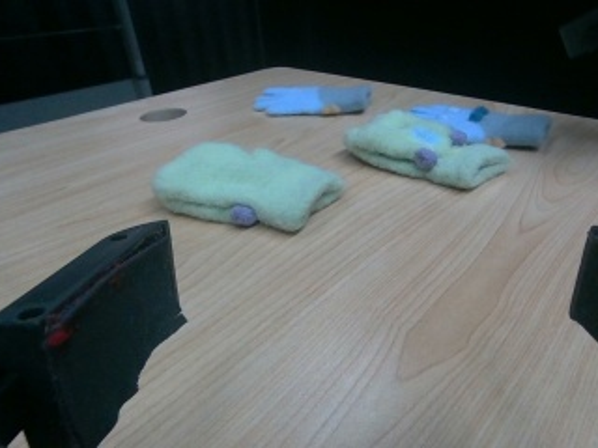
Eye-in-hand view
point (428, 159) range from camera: 27.7 centimetres
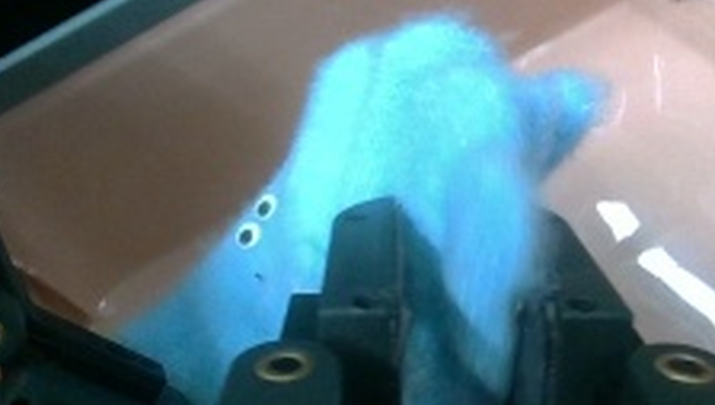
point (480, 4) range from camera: 22.2 centimetres
